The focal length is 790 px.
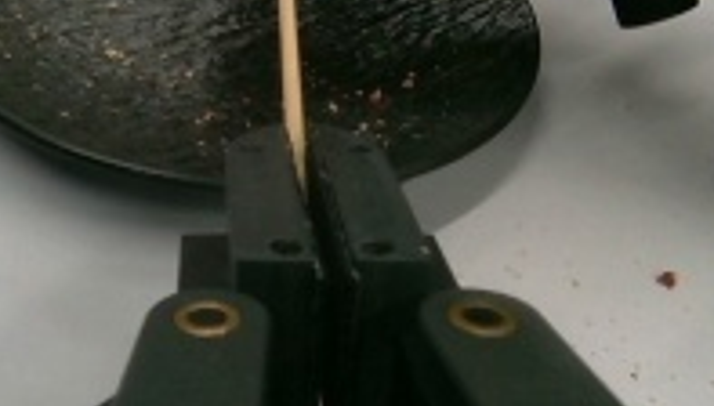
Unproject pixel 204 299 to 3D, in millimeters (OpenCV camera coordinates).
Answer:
(-14, 9, 73)

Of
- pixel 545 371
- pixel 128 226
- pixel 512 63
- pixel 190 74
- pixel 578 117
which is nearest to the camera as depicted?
pixel 545 371

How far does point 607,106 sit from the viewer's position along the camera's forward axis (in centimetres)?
29.1

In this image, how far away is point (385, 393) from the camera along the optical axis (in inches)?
3.27

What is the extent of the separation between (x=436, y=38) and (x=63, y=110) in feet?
0.434

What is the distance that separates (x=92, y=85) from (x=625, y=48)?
0.678ft

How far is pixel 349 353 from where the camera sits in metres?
0.082

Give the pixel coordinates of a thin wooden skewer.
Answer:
(288,48)

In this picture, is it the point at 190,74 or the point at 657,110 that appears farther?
the point at 657,110

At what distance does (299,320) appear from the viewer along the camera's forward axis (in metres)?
0.081

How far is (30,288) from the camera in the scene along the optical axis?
0.604 feet

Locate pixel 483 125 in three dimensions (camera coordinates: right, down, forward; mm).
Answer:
(34, -22, 231)

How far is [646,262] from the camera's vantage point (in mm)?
238

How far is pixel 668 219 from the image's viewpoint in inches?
10.00

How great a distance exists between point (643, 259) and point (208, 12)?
157 mm

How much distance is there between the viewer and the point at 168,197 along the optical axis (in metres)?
0.215

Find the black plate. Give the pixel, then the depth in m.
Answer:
(45, 41), 0.233 m

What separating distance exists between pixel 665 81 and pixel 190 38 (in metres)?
0.175

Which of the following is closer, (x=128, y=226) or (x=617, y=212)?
(x=128, y=226)
